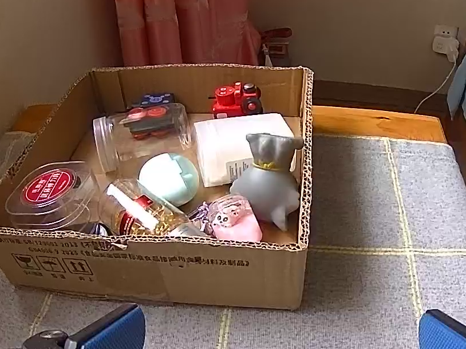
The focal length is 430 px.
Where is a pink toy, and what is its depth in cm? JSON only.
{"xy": [235, 219], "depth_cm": 31.9}
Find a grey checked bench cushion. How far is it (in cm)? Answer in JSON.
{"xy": [355, 277], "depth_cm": 34.3}
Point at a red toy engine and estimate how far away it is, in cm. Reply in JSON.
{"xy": [237, 99], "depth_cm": 41.3}
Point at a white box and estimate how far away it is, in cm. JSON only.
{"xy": [235, 150], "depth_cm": 36.2}
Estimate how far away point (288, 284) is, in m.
0.289
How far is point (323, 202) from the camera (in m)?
0.400
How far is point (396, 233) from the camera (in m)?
0.377
